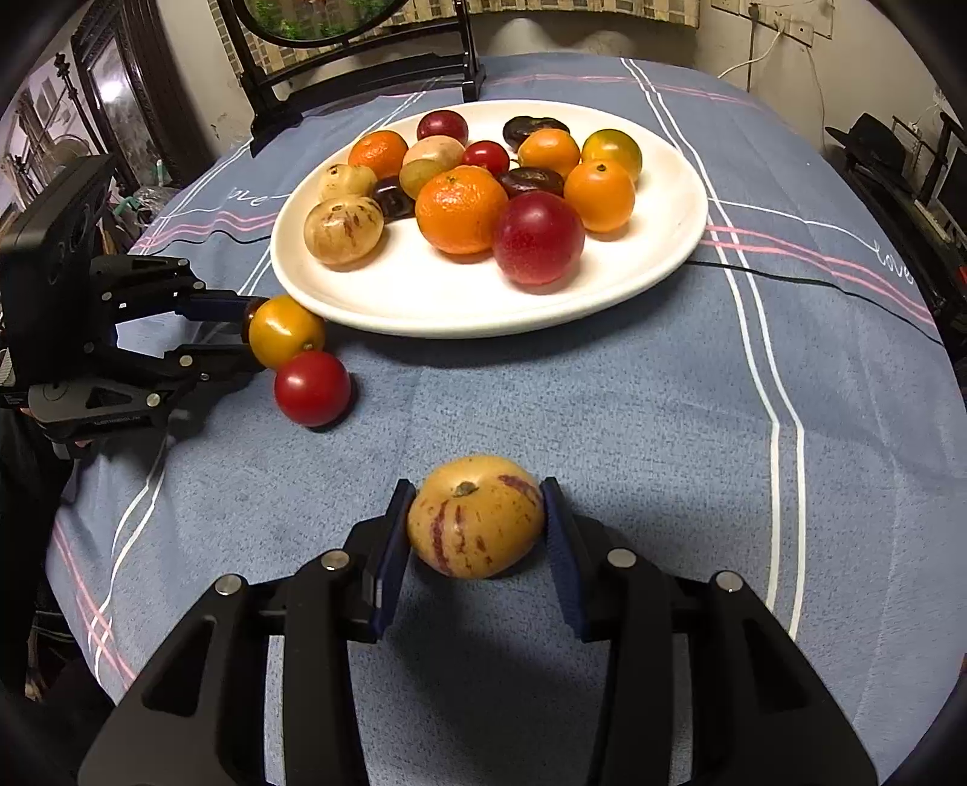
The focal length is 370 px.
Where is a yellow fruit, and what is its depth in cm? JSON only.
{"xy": [475, 517], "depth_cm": 9.4}
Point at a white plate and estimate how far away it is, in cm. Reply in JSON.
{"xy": [411, 290], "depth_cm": 17.4}
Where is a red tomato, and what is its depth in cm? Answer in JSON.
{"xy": [313, 389], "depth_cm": 13.6}
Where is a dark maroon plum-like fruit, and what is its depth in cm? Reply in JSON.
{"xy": [538, 238], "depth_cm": 13.7}
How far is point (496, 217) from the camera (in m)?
0.158
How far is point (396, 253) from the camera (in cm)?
19.1
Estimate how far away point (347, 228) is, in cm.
16.7
